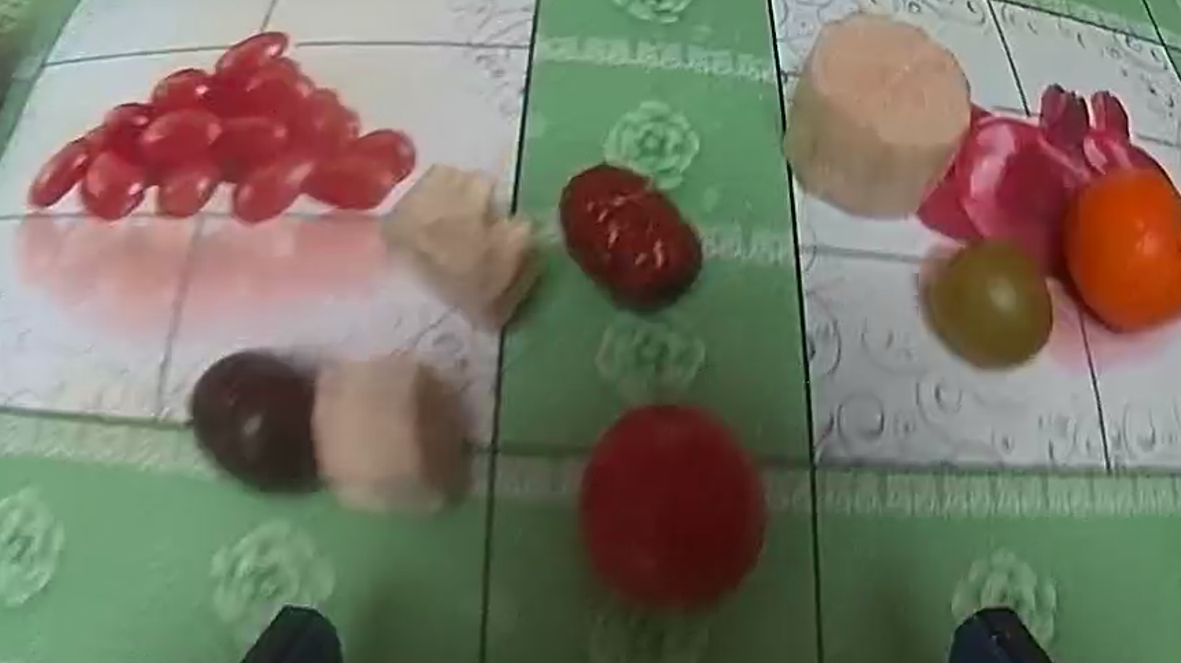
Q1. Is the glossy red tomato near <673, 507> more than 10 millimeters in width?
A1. Yes.

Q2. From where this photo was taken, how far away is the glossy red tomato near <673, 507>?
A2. Approximately 12.4 centimeters.

